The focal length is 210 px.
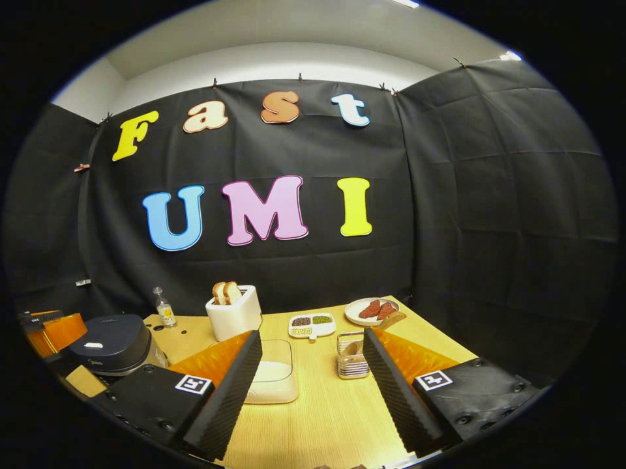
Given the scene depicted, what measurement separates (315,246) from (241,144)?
24.87 inches

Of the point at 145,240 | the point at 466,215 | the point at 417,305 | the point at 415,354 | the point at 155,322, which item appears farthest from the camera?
the point at 417,305

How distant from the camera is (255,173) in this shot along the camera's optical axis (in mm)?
852

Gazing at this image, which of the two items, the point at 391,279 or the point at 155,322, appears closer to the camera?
the point at 155,322

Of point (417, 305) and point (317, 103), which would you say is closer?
point (317, 103)

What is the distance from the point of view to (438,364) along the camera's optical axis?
73 millimetres

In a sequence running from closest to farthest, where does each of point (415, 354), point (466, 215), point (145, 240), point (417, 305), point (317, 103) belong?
point (415, 354)
point (145, 240)
point (466, 215)
point (317, 103)
point (417, 305)

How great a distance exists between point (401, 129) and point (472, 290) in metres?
1.114

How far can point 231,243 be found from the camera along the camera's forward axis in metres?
0.834

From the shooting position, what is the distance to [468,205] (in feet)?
2.653

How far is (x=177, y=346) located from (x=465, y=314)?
4.177 ft

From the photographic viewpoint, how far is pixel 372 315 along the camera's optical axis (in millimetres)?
674

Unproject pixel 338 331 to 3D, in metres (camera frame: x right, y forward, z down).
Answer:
(0.082, 0.605, 0.356)

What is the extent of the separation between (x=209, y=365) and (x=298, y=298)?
2.830 feet

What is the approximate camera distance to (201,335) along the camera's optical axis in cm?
58.7

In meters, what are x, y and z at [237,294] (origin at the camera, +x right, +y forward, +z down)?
(-0.242, 0.616, 0.217)

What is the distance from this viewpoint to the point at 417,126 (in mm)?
1009

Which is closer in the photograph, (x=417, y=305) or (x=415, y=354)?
(x=415, y=354)

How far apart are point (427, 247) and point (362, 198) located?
1.541ft

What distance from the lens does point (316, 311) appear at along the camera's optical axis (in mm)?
789

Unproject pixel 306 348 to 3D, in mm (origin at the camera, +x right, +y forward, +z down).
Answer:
(-19, 524, 374)

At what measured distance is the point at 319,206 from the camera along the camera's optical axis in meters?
0.928

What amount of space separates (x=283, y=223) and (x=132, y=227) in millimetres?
732
